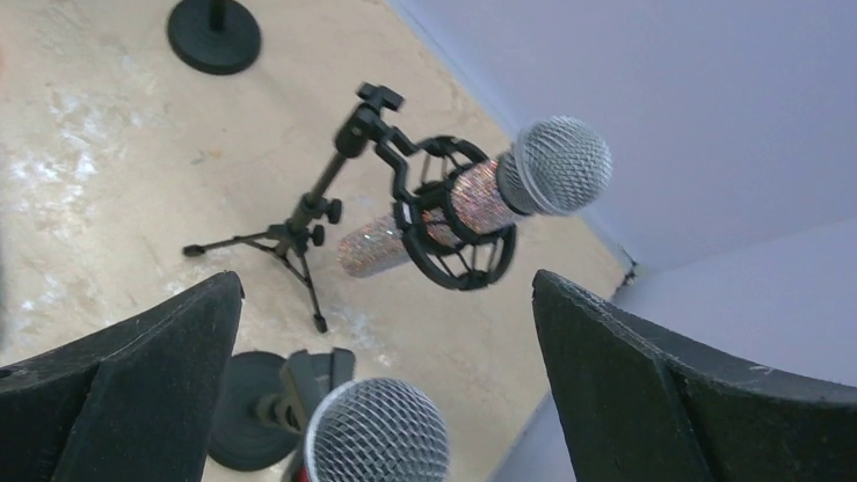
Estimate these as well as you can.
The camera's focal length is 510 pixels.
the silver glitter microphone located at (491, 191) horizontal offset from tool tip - Right: 5.7 centimetres.
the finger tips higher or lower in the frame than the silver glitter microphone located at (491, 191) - Lower.
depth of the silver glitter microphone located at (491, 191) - 27.2 centimetres.
